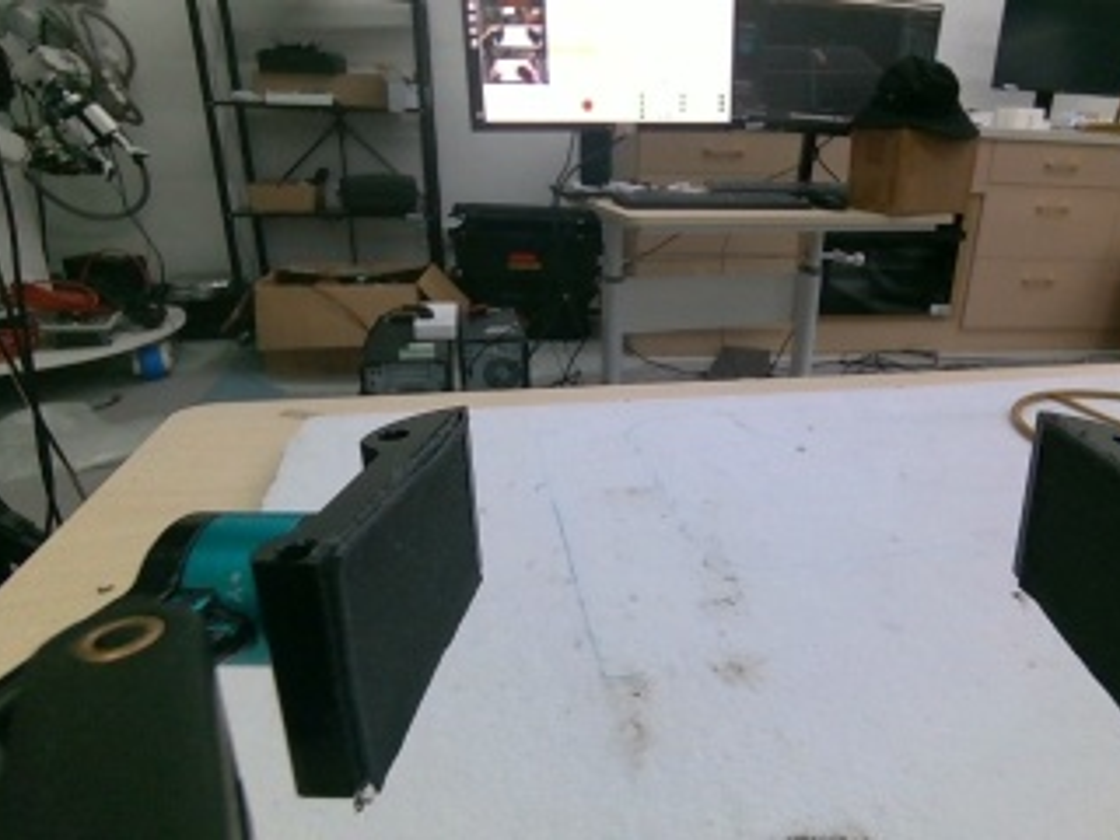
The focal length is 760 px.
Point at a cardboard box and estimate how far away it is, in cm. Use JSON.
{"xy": [908, 166], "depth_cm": 163.2}
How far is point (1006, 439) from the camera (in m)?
0.468
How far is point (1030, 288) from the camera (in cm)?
296.1
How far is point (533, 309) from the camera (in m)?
2.781
